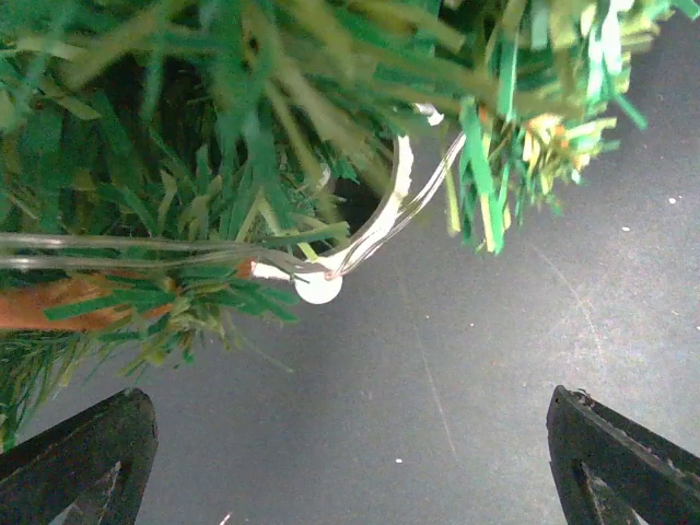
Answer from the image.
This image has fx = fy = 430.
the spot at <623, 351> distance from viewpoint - 0.220 metres
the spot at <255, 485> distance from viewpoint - 0.235 metres
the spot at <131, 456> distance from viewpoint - 0.085 metres
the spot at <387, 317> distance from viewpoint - 0.239 metres
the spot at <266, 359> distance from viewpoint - 0.244 metres
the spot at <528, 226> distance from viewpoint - 0.236 metres
